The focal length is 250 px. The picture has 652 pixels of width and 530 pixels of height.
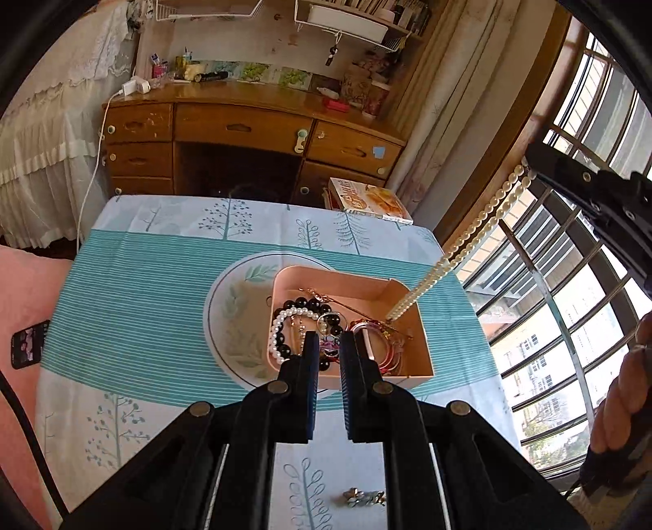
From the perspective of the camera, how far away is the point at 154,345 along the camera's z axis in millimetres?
216

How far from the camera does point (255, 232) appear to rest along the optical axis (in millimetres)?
364

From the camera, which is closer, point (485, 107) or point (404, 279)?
point (404, 279)

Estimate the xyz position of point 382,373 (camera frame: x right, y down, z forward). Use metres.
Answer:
(0.064, 0.107, 0.256)

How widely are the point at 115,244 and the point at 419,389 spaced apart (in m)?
0.463

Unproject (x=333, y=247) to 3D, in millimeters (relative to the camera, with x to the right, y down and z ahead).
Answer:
(15, -46, 393)

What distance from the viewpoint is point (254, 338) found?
10.32 inches

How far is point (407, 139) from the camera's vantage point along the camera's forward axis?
78.9 cm

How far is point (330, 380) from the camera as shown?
0.222 meters

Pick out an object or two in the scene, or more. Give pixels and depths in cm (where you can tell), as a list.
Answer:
- table [135, 285]: 24.6 cm
- pink box [412, 369]: 26.8 cm
- pearl necklace [465, 249]
- small pink-charm ring [328, 341]
- flower brooch [364, 498]

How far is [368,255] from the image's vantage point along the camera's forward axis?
40.7cm

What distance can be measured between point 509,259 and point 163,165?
1772 millimetres

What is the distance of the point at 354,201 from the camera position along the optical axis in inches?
27.42

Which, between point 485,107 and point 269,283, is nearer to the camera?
point 269,283

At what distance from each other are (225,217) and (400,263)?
0.301m

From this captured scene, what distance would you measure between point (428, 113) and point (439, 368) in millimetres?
816

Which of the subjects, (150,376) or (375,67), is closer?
(150,376)

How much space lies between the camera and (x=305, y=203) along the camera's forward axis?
3.203ft
